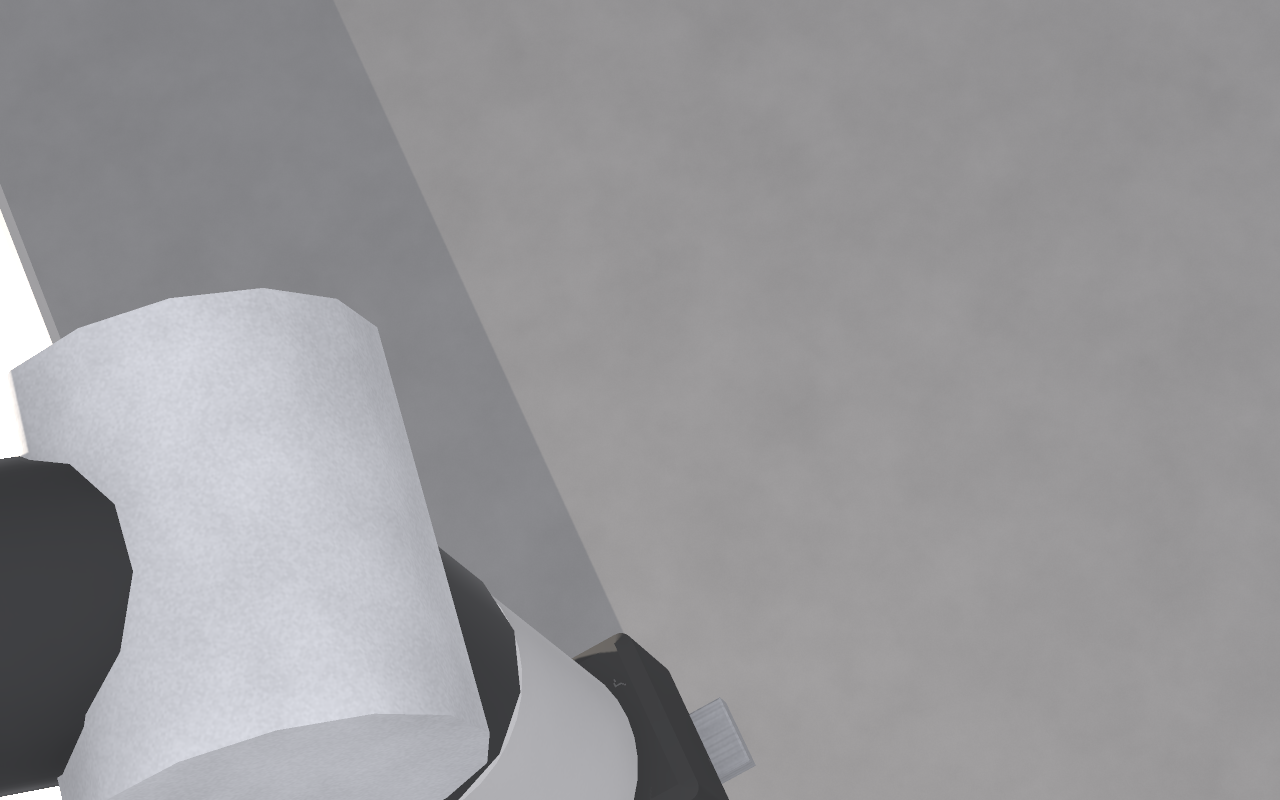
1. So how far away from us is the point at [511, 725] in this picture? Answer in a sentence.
Relative to the camera, the point at [511, 725] sits at a depth of 57.4 cm.
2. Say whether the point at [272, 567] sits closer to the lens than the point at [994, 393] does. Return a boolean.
true
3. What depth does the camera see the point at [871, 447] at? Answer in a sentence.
In camera coordinates, the point at [871, 447] has a depth of 182.0 cm.
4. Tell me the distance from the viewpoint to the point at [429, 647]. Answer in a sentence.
The distance between the lens and the point at [429, 647] is 49.3 cm.
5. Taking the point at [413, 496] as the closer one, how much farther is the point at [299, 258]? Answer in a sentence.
Measured from the camera, the point at [299, 258] sits behind the point at [413, 496] by 140.5 cm.
